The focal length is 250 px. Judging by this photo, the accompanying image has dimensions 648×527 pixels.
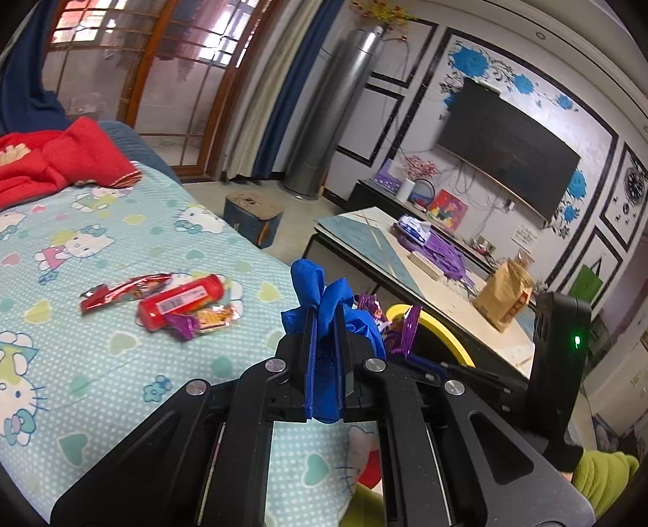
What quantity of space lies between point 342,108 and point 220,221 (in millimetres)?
2089

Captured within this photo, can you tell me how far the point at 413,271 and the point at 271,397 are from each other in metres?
0.932

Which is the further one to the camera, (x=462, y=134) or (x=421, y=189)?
(x=421, y=189)

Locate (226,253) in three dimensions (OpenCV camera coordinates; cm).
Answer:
(-13.6, -1.3, 33.5)

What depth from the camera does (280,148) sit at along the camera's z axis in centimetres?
225.9

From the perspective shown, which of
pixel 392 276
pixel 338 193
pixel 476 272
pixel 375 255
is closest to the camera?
pixel 392 276

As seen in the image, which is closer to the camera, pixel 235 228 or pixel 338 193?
pixel 235 228

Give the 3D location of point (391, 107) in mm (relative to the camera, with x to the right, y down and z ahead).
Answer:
(650, -1474, 2020)

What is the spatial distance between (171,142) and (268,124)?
0.807 meters

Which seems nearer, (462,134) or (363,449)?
(363,449)

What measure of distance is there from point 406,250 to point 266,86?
159.1 cm

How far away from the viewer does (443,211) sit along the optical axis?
1984mm

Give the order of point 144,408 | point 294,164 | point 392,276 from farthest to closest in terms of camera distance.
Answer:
point 294,164 > point 392,276 > point 144,408

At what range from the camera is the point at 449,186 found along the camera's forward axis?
196.6cm

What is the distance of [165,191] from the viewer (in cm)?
38.6

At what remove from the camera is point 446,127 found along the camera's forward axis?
178.0cm

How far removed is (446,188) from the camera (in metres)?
1.983

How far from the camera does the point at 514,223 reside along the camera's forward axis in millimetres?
1732

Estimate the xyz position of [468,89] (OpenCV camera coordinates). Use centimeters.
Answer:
(126.4, -150.1, 154.3)

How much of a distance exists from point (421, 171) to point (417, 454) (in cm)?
221.2

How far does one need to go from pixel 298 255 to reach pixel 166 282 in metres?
1.282

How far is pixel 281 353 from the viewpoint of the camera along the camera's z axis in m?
0.085

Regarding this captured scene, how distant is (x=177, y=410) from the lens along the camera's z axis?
53mm
